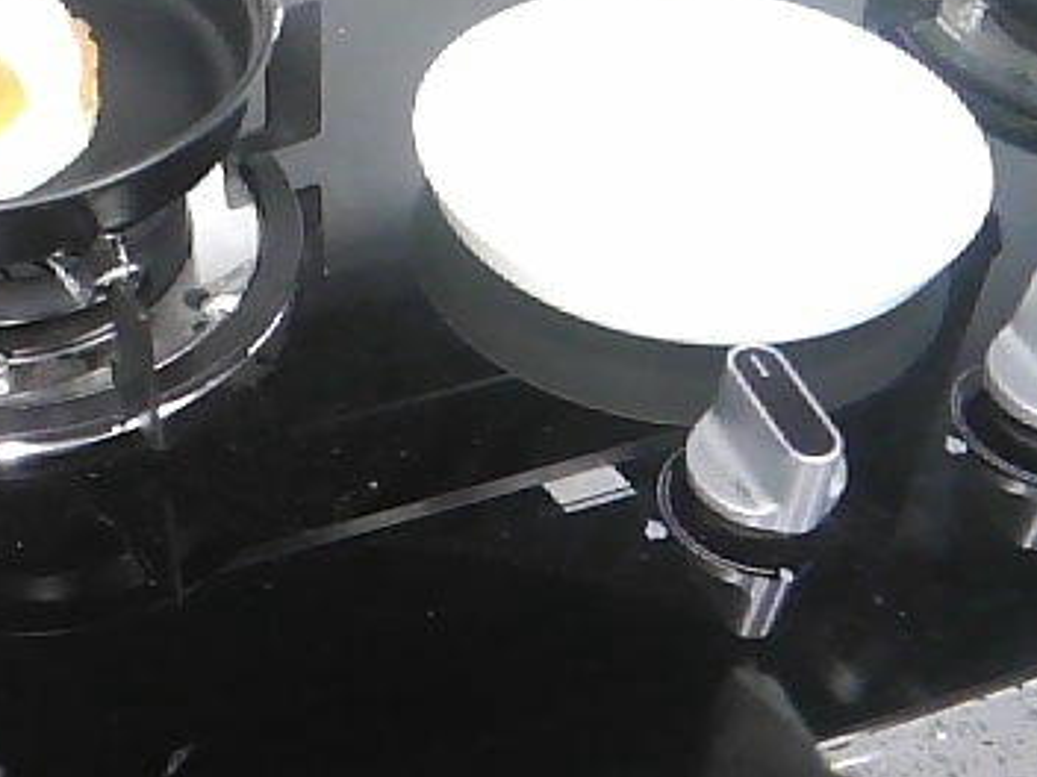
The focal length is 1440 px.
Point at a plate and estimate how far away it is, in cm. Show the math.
Location: (693, 166)
Endpoints: (422, 164), (991, 164)
Size in the image = 991 − 422 = 569 px
Physical size ≈ 18.2 cm
Distance = focal length × physical size / size in the image = 1440 × 18.2 / 569 = 46.1 cm
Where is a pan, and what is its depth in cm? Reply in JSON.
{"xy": [178, 7], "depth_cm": 42.7}
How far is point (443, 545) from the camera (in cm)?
37.8
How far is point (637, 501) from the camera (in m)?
0.389
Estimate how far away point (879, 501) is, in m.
0.389
